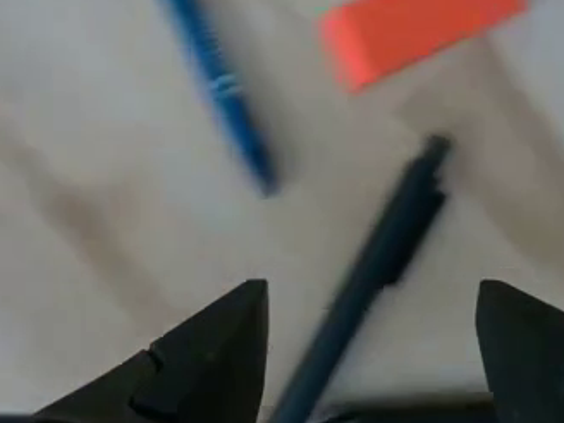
Gripper direction (vertical, image) to get away from the orange eraser seen at [427, 11]: down.
In the image, the sideways direction away from the orange eraser seen at [427, 11] for the gripper is left.
Sliding the orange eraser seen at [427, 11] over to the slim dark pen seen at [355, 301] would move it in the image in this vertical direction: down.
